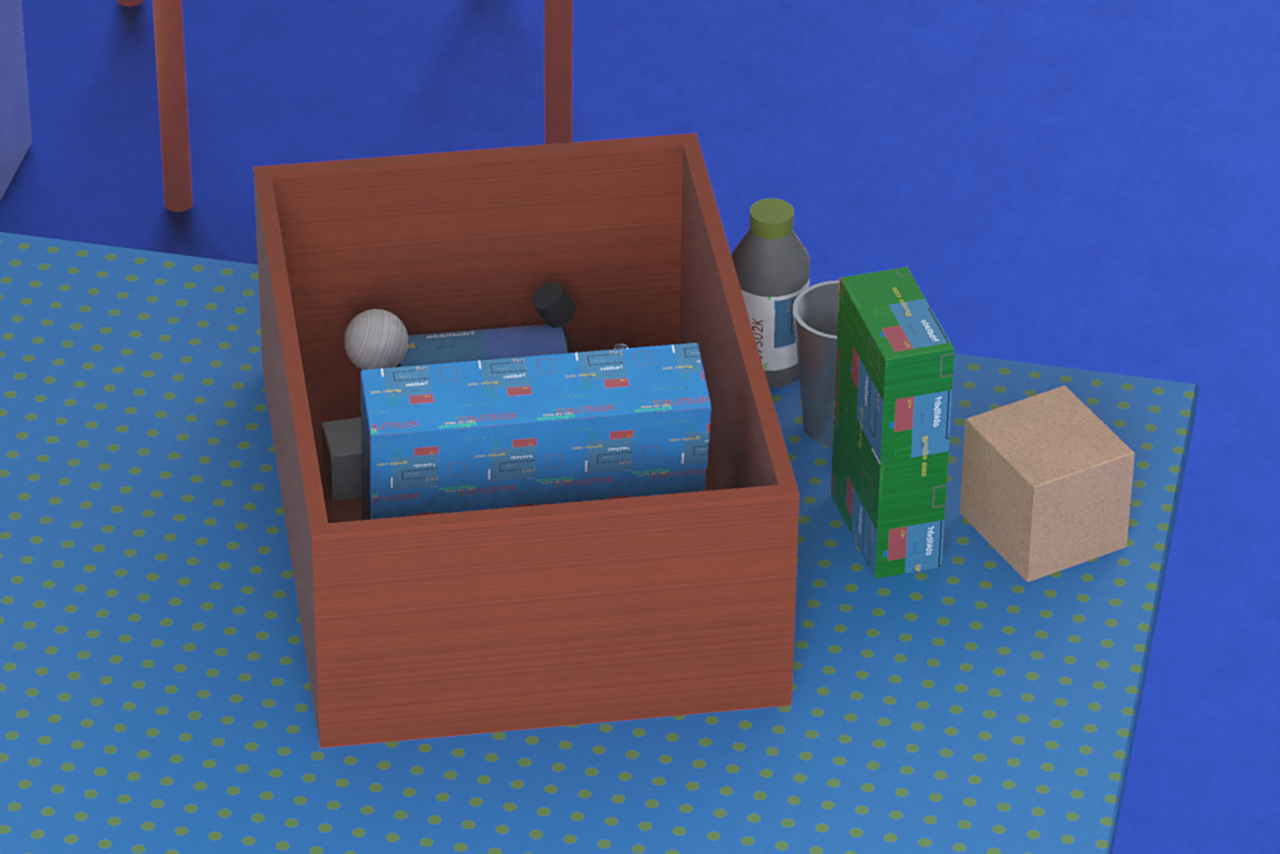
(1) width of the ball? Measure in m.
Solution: 0.04 meters.
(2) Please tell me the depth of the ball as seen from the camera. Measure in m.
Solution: 3.32 meters.
